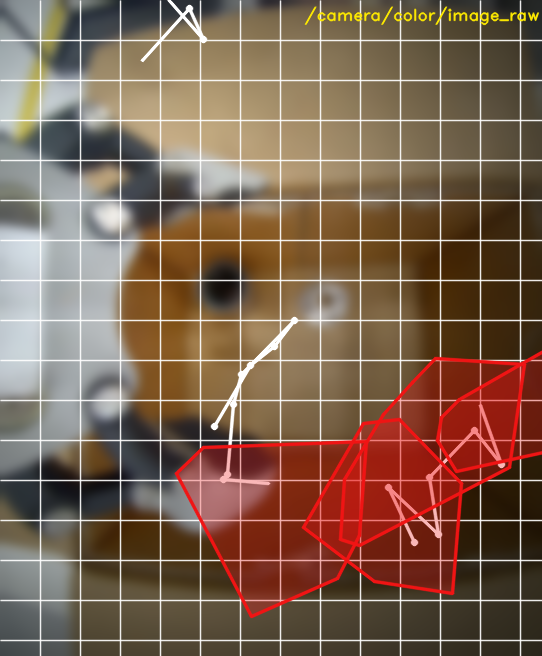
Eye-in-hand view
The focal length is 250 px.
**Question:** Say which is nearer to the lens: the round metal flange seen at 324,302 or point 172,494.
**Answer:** point 172,494

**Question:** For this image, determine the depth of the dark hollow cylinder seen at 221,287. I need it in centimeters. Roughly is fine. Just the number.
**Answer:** 26

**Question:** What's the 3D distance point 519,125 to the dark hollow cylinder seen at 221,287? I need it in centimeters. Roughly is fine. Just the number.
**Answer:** 26

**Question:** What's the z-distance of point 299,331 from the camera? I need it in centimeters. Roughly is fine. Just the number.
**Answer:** 29

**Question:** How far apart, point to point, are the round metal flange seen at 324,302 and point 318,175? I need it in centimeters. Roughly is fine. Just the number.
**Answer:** 16

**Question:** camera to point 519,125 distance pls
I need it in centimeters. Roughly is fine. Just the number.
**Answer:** 14

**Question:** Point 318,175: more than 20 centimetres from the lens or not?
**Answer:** Nope.

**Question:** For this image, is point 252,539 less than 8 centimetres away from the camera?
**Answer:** Nope.

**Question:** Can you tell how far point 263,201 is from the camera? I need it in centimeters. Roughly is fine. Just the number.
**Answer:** 16

